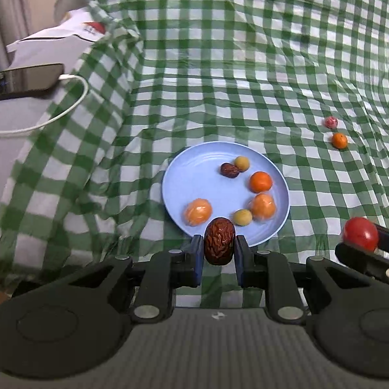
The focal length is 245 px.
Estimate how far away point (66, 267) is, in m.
0.21
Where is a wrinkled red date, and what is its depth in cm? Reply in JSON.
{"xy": [220, 241], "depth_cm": 13.9}
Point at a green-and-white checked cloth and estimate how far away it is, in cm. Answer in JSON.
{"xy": [260, 61], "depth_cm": 62.5}
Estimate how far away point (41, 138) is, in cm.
24.7
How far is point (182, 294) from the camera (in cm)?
28.9
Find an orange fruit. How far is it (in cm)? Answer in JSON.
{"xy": [339, 141], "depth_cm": 49.4}
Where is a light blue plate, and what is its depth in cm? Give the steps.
Pixel: (195, 178)
Endpoints: (162, 183), (289, 200)
Span in pixels = √((289 − 162)² + (200 − 183)²) = 128 px
Actual span ≈ 20.2 cm
Depth = focal length × actual span ÷ span in pixels = 245 × 20.2 ÷ 128 = 38.7 cm
